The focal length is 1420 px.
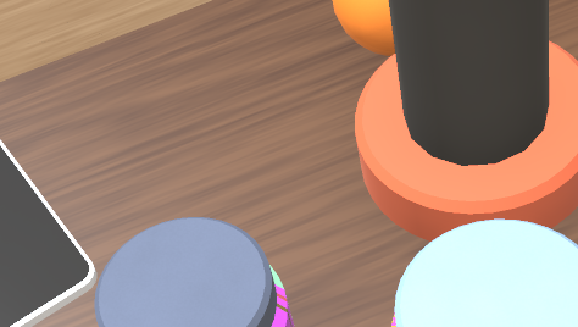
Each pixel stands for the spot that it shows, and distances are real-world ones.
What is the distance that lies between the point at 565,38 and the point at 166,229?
0.979 feet

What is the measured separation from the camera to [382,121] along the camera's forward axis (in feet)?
2.17

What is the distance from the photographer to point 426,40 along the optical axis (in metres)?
0.58

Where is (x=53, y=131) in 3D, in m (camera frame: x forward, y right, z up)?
(0.738, -0.123, 0.017)

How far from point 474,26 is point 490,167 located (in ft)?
0.29

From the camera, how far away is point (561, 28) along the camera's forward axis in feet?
2.39

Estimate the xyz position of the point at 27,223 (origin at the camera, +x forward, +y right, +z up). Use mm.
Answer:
(691, -128, -30)

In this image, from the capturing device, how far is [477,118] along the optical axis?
61.4 cm

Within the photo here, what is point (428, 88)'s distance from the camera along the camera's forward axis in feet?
1.99

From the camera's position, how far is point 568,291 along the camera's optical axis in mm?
461

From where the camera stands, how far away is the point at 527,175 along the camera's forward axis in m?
0.63

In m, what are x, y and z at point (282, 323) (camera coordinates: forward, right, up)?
(0.497, -0.002, -0.056)

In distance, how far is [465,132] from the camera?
0.62m

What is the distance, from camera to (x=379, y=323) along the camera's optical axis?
63.6 centimetres
